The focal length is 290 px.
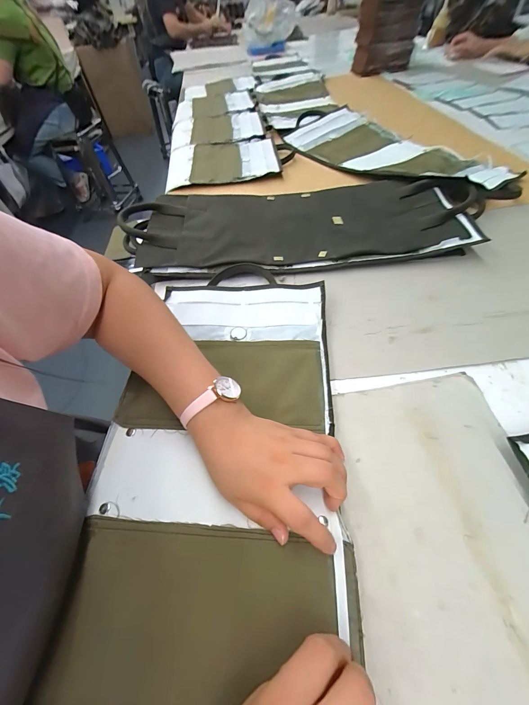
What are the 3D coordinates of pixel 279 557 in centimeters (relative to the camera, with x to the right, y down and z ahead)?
(1.3, 17.3, 24.8)

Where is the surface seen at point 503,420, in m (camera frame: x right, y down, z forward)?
(0.252, 0.072, 0.310)

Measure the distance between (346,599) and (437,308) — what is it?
35.4 cm

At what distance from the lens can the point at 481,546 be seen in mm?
246

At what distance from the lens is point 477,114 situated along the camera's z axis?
2.724 feet

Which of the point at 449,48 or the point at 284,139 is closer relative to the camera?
the point at 284,139

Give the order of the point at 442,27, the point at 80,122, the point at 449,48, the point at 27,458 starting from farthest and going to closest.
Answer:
the point at 80,122
the point at 442,27
the point at 449,48
the point at 27,458

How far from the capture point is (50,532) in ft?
0.683

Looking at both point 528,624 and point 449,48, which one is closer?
point 528,624

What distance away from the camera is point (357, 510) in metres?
0.267

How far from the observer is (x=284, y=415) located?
32.4 centimetres

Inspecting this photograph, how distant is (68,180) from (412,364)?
264.9 cm

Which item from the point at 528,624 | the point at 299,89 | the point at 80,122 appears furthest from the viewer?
the point at 80,122

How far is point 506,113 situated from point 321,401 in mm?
1060

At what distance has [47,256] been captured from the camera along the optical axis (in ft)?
0.785

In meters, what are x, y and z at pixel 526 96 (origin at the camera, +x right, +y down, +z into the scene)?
(0.761, -0.744, 0.857)

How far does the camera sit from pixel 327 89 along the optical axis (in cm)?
103.8

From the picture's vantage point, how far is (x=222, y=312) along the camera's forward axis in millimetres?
412

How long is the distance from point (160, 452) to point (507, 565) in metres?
0.317

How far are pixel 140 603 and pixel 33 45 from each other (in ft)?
8.546

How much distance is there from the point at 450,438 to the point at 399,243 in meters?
0.309

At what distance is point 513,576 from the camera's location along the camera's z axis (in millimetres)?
233

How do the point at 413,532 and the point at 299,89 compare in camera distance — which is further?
the point at 299,89
